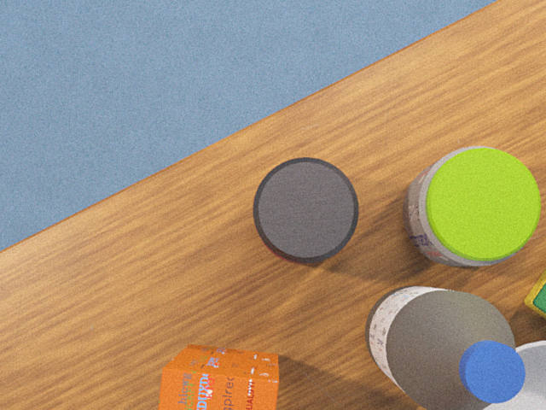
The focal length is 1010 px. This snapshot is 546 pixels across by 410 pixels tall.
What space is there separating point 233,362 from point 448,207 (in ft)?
0.596

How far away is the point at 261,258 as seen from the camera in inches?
31.76

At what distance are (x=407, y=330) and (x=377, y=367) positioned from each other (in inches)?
7.93

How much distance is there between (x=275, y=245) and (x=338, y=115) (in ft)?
0.530

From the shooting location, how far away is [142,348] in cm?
80.2

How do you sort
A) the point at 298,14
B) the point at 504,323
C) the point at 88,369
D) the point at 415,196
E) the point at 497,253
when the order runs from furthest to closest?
the point at 298,14 > the point at 88,369 > the point at 415,196 > the point at 497,253 > the point at 504,323

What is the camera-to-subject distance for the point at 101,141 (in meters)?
1.663

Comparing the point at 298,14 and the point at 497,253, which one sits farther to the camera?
the point at 298,14

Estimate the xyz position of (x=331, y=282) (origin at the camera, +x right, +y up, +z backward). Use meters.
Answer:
(0.047, -0.062, -0.805)

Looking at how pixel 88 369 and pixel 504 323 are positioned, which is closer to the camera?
pixel 504 323

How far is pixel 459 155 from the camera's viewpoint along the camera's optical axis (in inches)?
27.36

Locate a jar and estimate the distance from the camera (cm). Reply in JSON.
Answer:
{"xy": [472, 207], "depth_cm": 69.2}

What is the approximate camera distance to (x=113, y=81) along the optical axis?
65.72 inches

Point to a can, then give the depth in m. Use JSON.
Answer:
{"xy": [305, 210], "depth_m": 0.699}

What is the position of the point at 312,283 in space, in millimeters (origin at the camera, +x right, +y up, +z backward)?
(32, -62, -805)

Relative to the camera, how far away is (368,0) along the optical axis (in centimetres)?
167.7

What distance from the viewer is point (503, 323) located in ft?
2.002

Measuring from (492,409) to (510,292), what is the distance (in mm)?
93

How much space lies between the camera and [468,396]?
578mm
